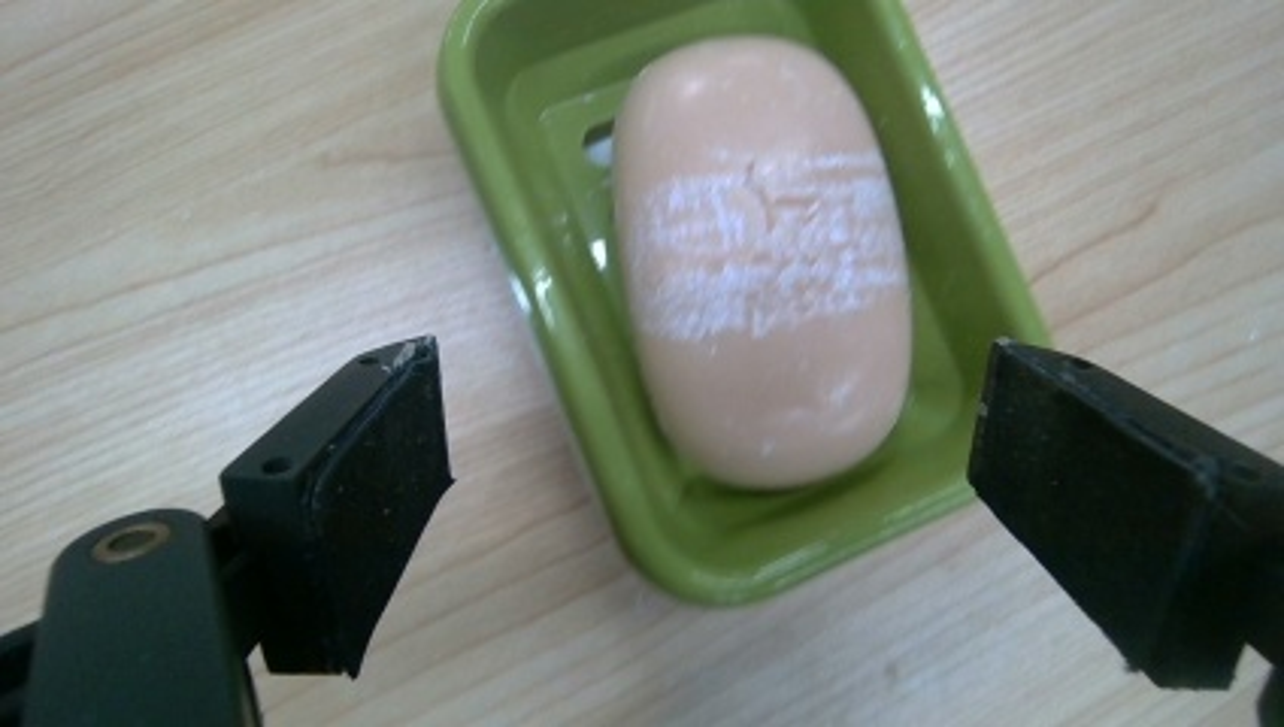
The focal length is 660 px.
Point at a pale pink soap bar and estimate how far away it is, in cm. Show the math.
Location: (755, 204)
Opposite edges: (628, 280), (901, 241)
Size in pixels = sqrt((901 - 628)^2 + (280 - 241)^2) = 276 px
Physical size: about 5.4 cm
Depth = focal length * physical size / size in pixels = 660 * 5.4 / 276 = 12.9 cm
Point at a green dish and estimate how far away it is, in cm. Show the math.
Location: (540, 56)
Opposite edges: (536, 333), (965, 149)
Size in pixels = sqrt((965 - 536)^2 + (333 - 149)^2) = 467 px
Physical size: about 9.2 cm
Depth = focal length * physical size / size in pixels = 660 * 9.2 / 467 = 13.0 cm
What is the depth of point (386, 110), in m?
0.155
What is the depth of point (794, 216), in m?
0.123
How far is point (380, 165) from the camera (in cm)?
15.4
